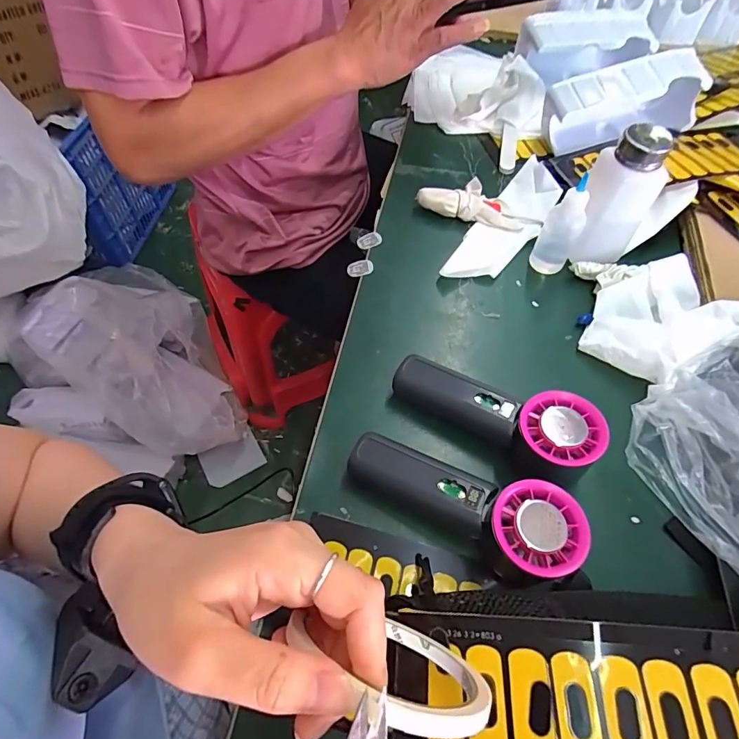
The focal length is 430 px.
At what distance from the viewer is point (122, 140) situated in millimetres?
431

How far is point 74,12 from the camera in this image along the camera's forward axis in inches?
14.25

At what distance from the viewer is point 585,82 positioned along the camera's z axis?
515 millimetres

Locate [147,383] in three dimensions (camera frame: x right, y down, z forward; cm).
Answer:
(-45.7, 2.9, 89.2)

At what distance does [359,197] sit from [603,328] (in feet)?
1.509

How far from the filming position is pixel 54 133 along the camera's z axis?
108.8cm

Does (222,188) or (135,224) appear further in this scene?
(135,224)

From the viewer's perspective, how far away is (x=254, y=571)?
15.6 cm

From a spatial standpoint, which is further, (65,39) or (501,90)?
(501,90)

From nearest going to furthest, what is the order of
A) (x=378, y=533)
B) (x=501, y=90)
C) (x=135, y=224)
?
(x=378, y=533), (x=501, y=90), (x=135, y=224)

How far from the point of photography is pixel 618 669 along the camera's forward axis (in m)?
0.199

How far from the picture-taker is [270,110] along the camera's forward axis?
46.0cm

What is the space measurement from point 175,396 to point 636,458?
853 mm

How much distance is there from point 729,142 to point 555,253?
11.64 inches

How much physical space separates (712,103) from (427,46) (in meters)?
0.389

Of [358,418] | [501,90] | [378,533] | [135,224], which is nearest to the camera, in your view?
[378,533]

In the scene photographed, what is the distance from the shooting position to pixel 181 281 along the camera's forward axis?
1374 millimetres

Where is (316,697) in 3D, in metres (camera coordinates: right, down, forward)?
(-0.017, 0.108, 0.143)

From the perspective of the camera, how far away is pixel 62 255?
0.956 metres

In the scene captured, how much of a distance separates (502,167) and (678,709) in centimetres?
52.4

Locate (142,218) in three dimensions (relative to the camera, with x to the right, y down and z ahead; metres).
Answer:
(-0.715, -0.475, 1.359)

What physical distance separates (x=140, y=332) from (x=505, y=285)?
0.798m
